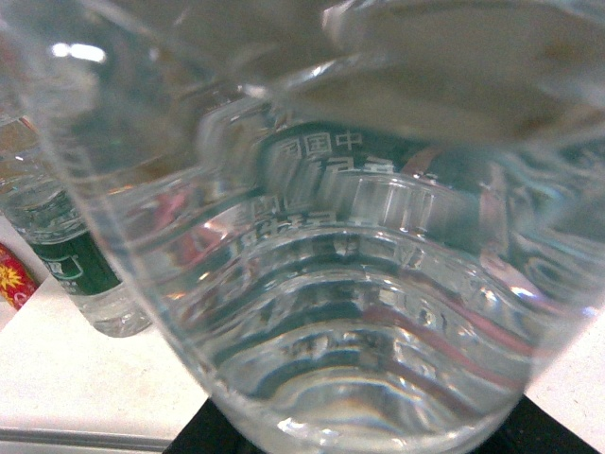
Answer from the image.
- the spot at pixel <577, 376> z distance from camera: 25 centimeters
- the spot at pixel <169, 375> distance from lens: 29 centimeters
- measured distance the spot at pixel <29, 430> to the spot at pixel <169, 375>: 10 centimeters
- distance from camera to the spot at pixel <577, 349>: 26 centimeters
